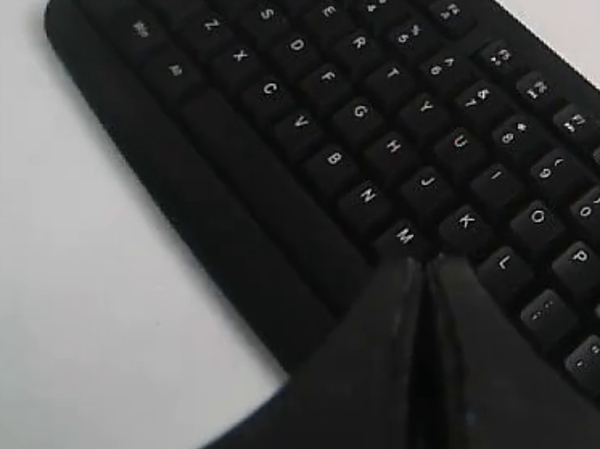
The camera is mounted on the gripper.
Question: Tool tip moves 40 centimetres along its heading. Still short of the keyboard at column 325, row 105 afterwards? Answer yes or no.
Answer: no

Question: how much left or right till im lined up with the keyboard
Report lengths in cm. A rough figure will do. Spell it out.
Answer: left: three centimetres

